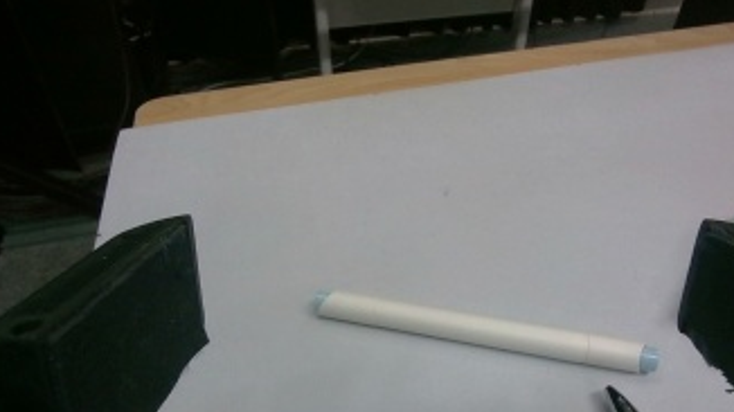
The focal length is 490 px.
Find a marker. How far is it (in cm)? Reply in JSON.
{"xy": [485, 329], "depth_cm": 21.1}
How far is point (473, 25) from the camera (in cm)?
220.6
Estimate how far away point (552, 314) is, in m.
0.23
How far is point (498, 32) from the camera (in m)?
2.21
